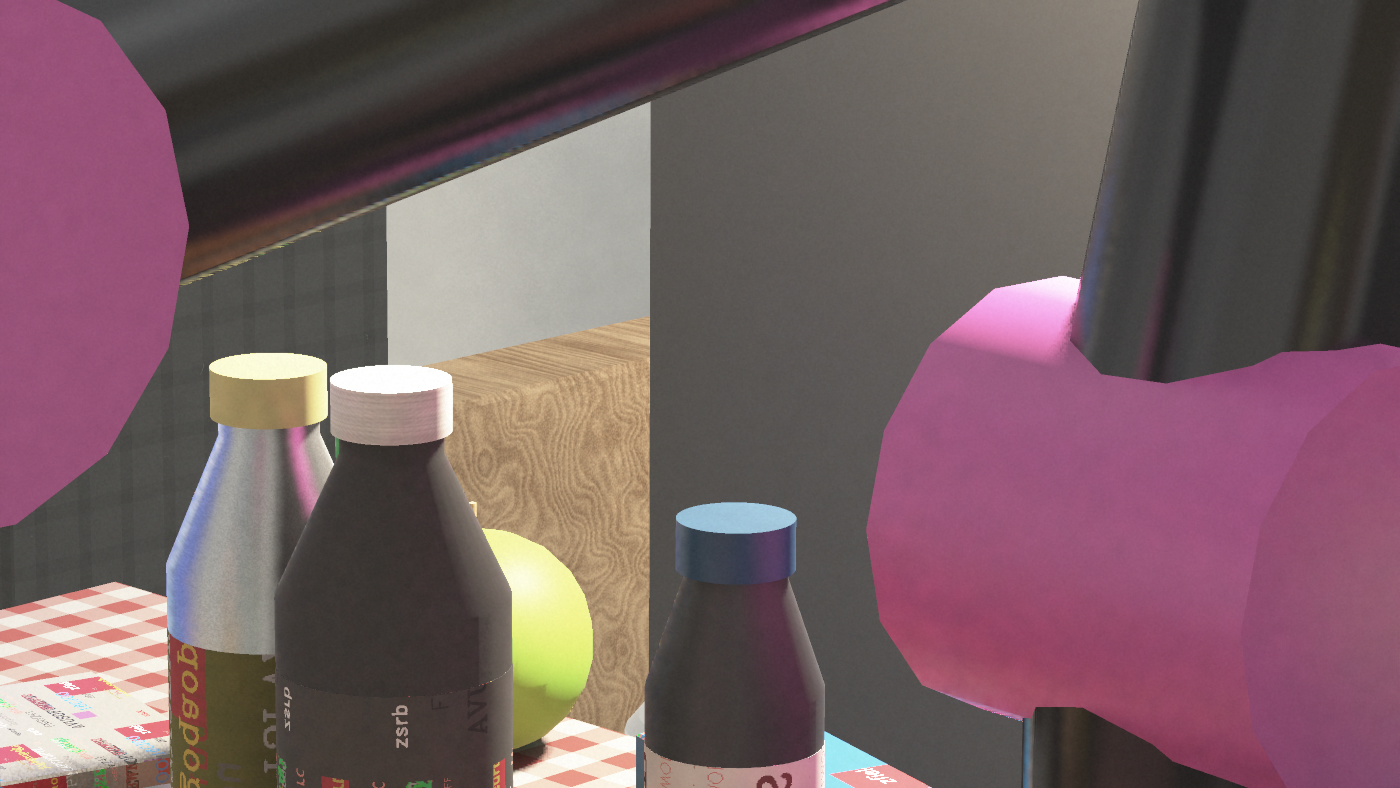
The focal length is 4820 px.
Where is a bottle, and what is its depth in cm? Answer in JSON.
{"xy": [735, 660], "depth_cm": 118.6}
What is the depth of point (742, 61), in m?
1.028
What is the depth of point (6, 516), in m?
0.913
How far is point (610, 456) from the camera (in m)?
2.628
